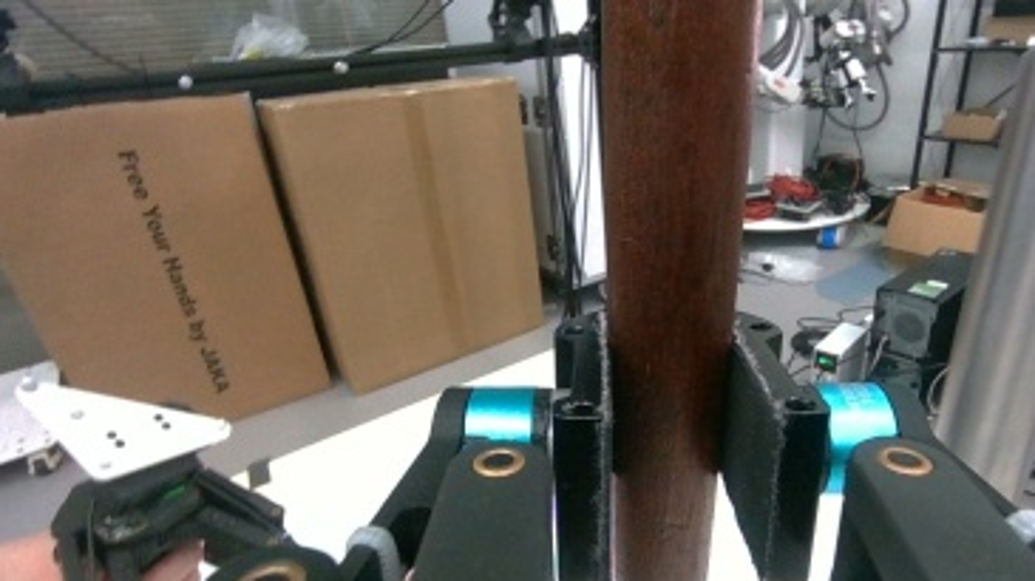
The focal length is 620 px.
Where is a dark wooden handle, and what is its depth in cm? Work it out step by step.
Position in the image: (670, 446)
Opposite edges: (611, 313), (733, 313)
Size in the image = 733 - 611 = 122 px
Real size ≈ 1.8 cm
Depth = focal length × real size / size in the image = 620 × 1.8 / 122 = 9.1 cm
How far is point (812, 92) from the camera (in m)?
2.930
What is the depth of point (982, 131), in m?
2.777
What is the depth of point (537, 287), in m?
2.397
